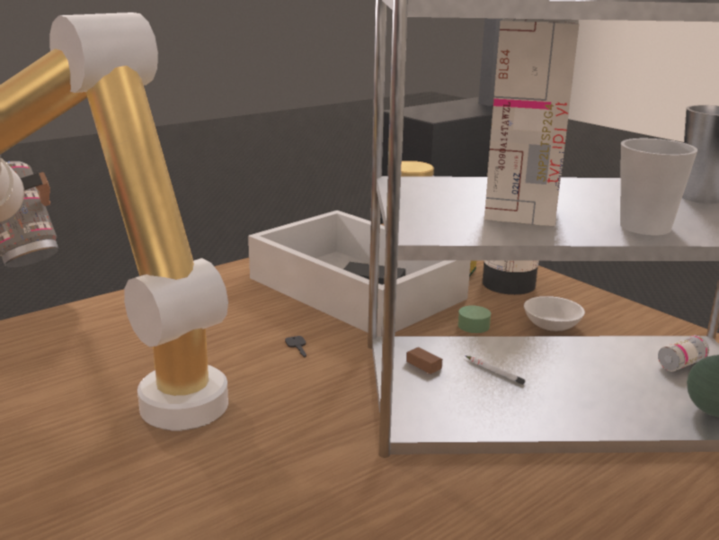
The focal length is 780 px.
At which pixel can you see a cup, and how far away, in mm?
(652, 183), 771 mm

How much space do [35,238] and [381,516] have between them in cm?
69.2

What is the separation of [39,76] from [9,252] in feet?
1.305

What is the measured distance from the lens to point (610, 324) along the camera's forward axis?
1158 mm

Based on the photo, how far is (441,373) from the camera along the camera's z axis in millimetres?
983

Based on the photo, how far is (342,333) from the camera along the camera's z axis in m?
1.114

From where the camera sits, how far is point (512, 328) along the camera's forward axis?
44.79 inches

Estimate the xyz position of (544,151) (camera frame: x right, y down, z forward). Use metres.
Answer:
(0.188, -0.120, 0.790)

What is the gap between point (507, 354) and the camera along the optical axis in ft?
3.388

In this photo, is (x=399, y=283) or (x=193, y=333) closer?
(x=193, y=333)

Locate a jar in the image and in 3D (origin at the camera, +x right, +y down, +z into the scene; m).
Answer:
(27,229), at (-0.486, -0.060, 1.138)

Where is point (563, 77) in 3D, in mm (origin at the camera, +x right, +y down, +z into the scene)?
(199, -188, 760)

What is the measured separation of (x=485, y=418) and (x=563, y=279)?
496 millimetres

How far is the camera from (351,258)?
137.8 cm

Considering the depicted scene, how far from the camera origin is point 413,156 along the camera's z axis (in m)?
2.728

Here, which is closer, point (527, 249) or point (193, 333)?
point (527, 249)

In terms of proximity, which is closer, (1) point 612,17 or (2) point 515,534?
(1) point 612,17

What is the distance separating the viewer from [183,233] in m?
0.864

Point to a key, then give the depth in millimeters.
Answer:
[297, 344], 1074 millimeters

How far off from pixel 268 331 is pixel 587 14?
24.73 inches

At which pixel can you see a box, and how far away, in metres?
(529,119), 0.782 metres
